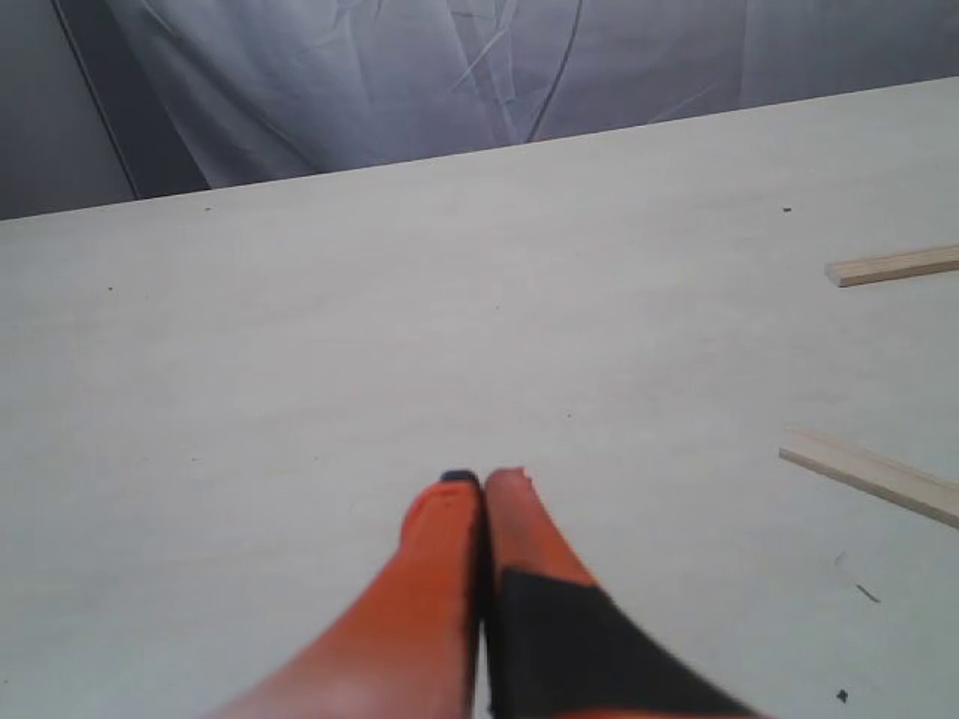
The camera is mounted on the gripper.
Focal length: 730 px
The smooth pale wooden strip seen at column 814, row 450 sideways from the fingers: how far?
right: 15.3 centimetres
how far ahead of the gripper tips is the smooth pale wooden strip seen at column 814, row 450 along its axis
~19.8 centimetres
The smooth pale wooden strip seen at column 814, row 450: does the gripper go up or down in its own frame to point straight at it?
down
